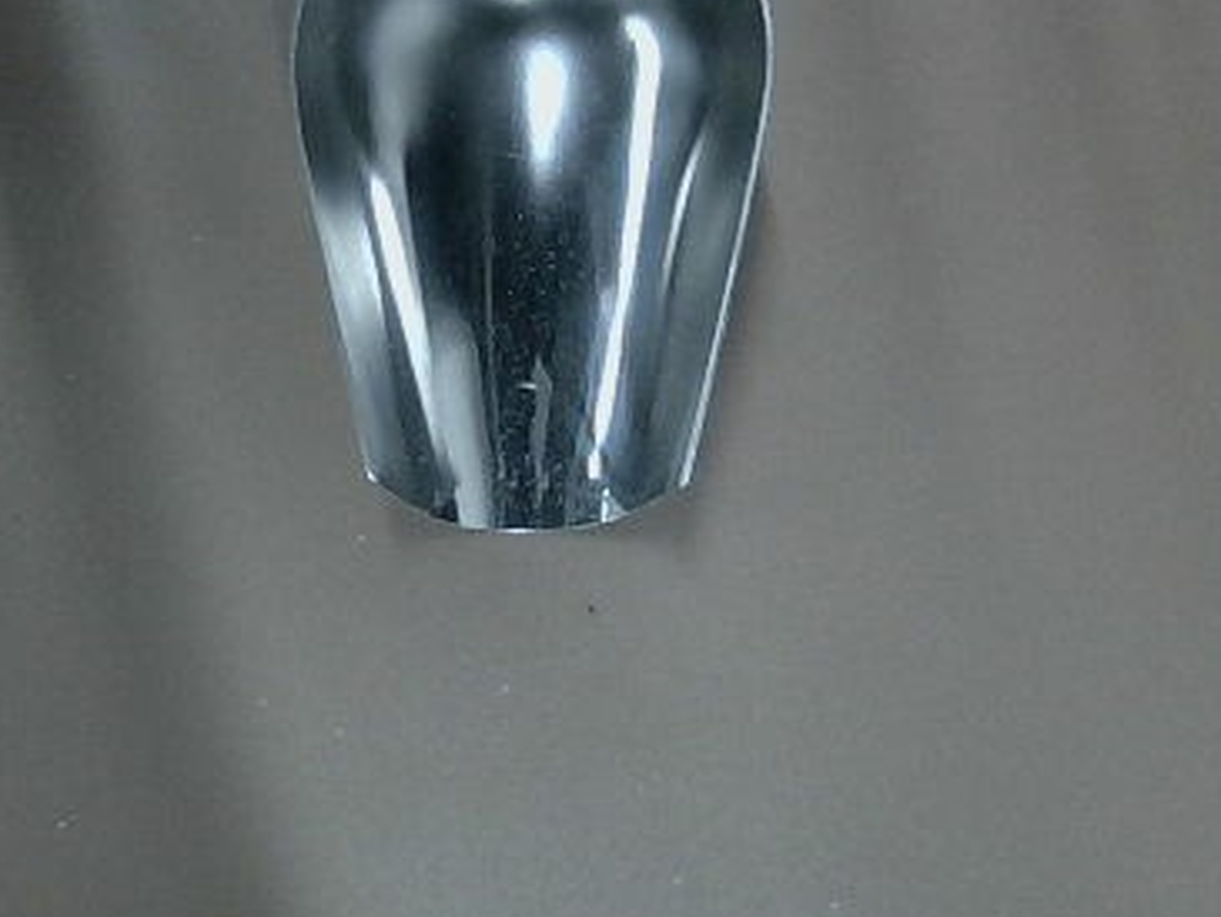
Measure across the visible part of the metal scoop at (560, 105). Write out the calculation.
True size ≈ 9.5 cm
Edge pixels: (299, 105), (767, 105)
Size in pixels = 767 - 299 = 468 px
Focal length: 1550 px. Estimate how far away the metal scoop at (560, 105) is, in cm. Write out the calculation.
Depth = focal length × true size / size in pixels = 1550 × 9.5 / 468 = 31.5 cm
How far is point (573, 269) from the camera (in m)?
0.319
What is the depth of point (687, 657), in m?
0.354
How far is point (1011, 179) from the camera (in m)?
0.350
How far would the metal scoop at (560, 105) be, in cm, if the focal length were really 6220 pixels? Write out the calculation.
Depth = focal length × true size / size in pixels = 6220 × 9.5 / 468 = 126.3 cm
